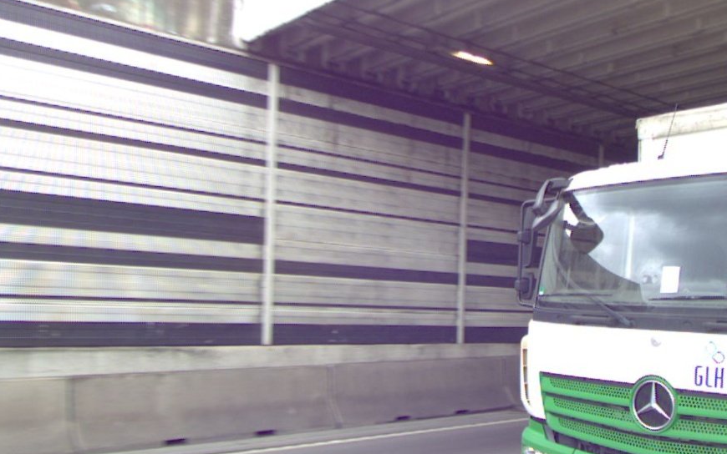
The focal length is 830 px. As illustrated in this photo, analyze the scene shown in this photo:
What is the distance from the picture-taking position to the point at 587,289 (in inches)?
210

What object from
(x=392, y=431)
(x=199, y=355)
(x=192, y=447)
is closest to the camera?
(x=192, y=447)

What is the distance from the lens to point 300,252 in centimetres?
1258

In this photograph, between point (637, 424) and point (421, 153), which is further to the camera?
point (421, 153)

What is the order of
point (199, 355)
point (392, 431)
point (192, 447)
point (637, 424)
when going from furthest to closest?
1. point (199, 355)
2. point (392, 431)
3. point (192, 447)
4. point (637, 424)

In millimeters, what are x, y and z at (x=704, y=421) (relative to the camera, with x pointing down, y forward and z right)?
(1064, 4570, 1936)

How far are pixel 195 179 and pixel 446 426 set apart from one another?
474 centimetres

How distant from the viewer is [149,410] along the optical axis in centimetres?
952

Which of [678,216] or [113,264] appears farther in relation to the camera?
[113,264]

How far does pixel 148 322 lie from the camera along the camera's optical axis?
11.1 metres

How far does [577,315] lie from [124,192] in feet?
23.8

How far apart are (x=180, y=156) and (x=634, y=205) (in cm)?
696

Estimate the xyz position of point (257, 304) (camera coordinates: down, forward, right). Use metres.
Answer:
(1.09, 12.06, -1.53)

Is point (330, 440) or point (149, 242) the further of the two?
point (149, 242)

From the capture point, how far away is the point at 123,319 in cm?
1083

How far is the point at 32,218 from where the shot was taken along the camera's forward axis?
1019 cm

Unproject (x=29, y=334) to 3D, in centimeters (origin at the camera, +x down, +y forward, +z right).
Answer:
(126, 1010, -404)

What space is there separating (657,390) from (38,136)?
322 inches

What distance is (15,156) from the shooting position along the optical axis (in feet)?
33.3

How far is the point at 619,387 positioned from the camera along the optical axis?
5.02m

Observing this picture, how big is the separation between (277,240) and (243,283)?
830 mm

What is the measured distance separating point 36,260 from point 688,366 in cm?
809

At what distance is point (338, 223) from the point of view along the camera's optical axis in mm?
13035
